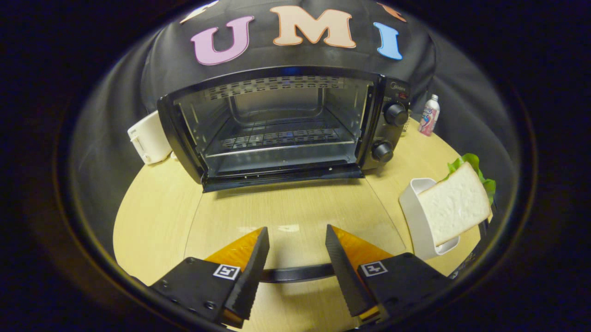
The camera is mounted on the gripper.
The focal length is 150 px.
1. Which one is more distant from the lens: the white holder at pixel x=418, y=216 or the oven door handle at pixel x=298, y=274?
white holder
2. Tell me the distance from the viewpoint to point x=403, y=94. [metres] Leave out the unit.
0.143
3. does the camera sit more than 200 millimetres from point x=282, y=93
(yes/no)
yes
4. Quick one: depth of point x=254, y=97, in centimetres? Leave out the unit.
33.4
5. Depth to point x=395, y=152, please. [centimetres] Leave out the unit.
33.0
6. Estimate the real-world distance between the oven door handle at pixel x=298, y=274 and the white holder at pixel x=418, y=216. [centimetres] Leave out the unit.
18.3
